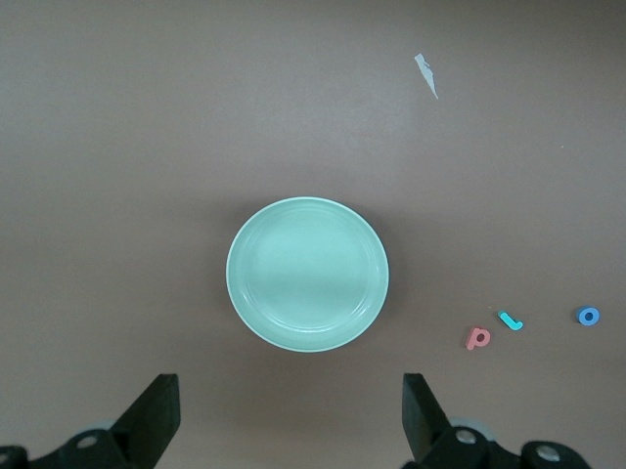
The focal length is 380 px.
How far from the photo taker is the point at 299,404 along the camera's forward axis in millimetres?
527

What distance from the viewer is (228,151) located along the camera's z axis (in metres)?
0.46

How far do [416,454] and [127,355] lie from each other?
1.641 ft

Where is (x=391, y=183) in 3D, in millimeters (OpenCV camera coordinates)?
(92, -67, 460)

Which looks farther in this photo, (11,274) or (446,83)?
(11,274)

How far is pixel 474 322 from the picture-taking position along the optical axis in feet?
1.62

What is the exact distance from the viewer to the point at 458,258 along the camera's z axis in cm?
47.6

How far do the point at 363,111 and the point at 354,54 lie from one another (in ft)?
0.21

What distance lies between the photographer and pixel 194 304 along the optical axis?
502 mm

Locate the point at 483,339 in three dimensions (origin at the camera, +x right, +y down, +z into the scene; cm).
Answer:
(22.0, 13.2, 49.4)

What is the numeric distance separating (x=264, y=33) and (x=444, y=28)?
20.3 centimetres

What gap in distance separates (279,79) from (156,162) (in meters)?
0.18

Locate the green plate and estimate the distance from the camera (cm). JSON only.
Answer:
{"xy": [308, 274], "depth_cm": 48.2}

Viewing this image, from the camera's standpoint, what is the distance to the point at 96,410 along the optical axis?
542mm

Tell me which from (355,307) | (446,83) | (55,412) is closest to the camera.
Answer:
(446,83)

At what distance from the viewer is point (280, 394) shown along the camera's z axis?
525 millimetres

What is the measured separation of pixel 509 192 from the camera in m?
0.46

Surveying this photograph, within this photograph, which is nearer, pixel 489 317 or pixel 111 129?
pixel 111 129
